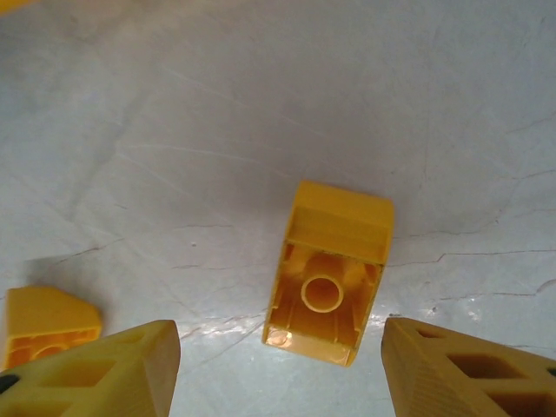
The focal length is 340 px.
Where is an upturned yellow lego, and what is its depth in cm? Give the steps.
Position in the image: (334, 265)
Edge pixels: (308, 356), (350, 191)
Size in the image = √((350 - 308)² + (356 - 191)²) = 170 px
Actual size ≈ 5.9 cm
Depth = focal length · actual size / size in the image = 340 · 5.9 / 170 = 11.8 cm
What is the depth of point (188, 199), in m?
0.133
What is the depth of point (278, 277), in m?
0.111
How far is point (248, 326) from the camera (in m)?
0.141
